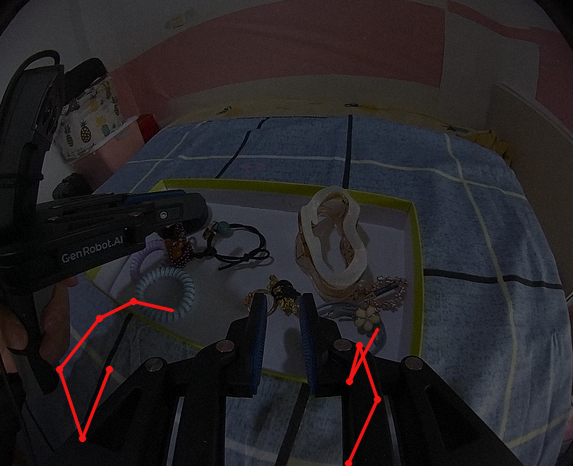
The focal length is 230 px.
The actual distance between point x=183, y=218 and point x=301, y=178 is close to sixteen centimetres.
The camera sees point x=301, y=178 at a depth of twenty-seven centimetres.
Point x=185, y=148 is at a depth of thirty-eight centimetres.
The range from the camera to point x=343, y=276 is fourteen centimetres.
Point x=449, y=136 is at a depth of thirty centimetres.
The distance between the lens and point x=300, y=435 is ten centimetres.
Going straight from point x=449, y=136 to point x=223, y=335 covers forty-three centimetres.
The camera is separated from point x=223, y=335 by fifteen centimetres.
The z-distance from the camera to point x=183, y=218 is fifteen centimetres.
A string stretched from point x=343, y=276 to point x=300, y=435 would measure eleven centimetres.
